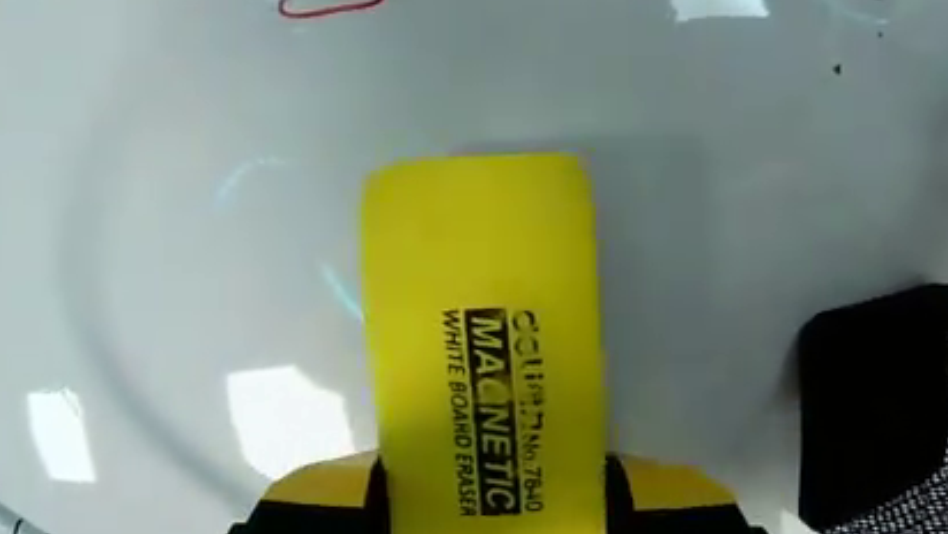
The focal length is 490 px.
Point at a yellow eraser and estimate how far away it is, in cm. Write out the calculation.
Location: (477, 240)
Edge pixels: (376, 396), (601, 381)
Size in pixels = √((601 − 376)² + (396 − 381)²) = 225 px
Real size ≈ 4.3 cm
Depth = focal length × real size ÷ size in pixels = 490 × 4.3 ÷ 225 = 9.4 cm
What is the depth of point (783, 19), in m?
0.131
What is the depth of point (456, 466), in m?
0.086
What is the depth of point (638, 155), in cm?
12.7
